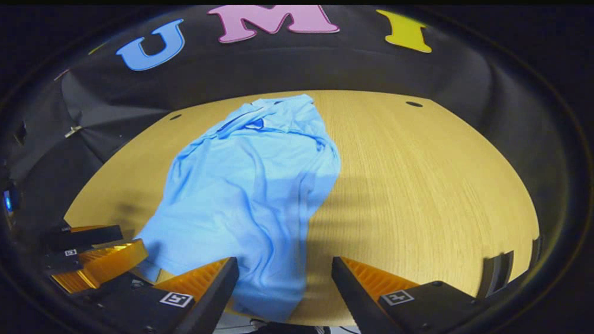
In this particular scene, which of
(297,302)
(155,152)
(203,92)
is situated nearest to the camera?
(297,302)

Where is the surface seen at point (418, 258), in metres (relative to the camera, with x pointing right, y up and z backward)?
(0.134, -0.098, -0.128)

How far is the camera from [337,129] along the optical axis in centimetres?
34.0

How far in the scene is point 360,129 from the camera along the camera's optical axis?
0.337 meters

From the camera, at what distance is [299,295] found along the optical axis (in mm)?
118

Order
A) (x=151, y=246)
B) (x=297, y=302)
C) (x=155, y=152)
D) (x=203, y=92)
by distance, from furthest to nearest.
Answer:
1. (x=203, y=92)
2. (x=155, y=152)
3. (x=151, y=246)
4. (x=297, y=302)

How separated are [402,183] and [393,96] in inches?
21.60

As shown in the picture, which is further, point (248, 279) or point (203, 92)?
point (203, 92)

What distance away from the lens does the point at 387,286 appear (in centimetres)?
7.3

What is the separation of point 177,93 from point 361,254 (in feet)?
3.089

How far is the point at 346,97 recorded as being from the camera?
52.3 cm

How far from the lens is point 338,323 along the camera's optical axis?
90 mm

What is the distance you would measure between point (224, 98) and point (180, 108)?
0.275 meters

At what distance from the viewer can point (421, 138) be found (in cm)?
31.0

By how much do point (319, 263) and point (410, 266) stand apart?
0.101 metres

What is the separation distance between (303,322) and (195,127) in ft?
1.860

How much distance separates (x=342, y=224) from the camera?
0.176 meters

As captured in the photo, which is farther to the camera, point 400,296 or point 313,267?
point 313,267

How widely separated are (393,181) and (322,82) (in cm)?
56.8

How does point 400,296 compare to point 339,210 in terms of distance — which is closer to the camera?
point 400,296

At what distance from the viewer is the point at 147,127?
0.707m

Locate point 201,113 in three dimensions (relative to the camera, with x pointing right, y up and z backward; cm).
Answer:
(-35.0, 24.9, -57.8)

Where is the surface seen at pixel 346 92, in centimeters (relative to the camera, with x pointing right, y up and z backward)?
(18.1, 31.6, -57.3)
